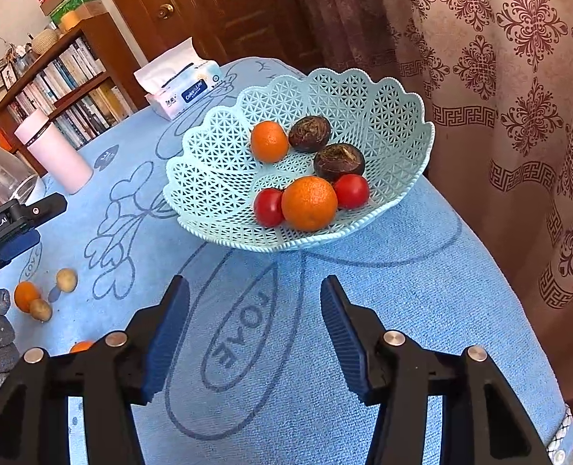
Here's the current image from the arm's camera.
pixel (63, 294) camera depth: 10.3 inches.
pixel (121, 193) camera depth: 13.5 inches.
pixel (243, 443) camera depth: 5.2 inches.
